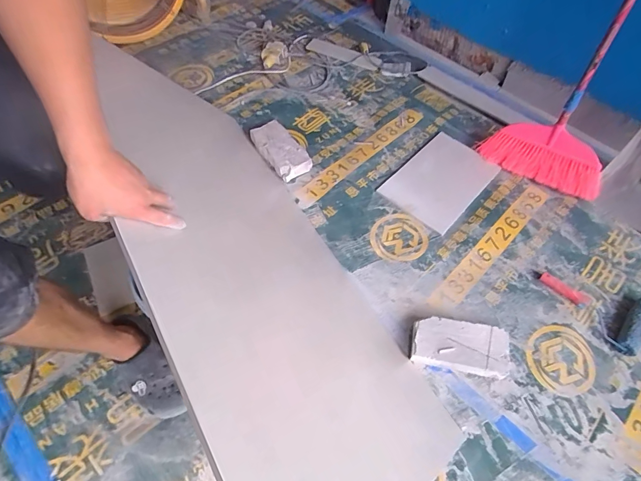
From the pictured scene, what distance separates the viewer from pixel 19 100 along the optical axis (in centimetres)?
52.3

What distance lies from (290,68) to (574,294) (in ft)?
3.896

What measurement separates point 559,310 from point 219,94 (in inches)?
49.55

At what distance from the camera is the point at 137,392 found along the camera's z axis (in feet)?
2.743

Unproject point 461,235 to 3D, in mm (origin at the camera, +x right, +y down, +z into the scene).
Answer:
(395, -14, 1049)

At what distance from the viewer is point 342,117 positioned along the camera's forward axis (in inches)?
51.77

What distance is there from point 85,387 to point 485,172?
45.70 inches

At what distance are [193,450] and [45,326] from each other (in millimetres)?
369

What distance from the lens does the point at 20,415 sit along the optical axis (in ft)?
2.813

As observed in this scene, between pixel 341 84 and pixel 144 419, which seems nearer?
pixel 144 419

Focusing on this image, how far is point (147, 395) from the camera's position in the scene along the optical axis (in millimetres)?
830

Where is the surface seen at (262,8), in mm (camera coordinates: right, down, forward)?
(-231, -954, 1640)

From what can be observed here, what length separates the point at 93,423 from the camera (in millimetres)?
848

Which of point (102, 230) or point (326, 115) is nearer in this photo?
point (102, 230)

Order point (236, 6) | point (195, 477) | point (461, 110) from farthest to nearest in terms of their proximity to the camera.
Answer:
1. point (236, 6)
2. point (461, 110)
3. point (195, 477)

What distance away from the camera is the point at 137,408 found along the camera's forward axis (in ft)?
2.814

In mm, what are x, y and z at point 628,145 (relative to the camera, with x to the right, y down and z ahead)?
(859, -266, 1005)

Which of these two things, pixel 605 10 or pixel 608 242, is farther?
pixel 608 242

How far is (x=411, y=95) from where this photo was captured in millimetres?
1333

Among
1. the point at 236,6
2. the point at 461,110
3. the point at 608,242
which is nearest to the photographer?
the point at 608,242

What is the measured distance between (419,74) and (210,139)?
0.766m

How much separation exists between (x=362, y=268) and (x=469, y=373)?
1.175 ft

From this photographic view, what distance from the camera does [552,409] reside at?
0.818 m
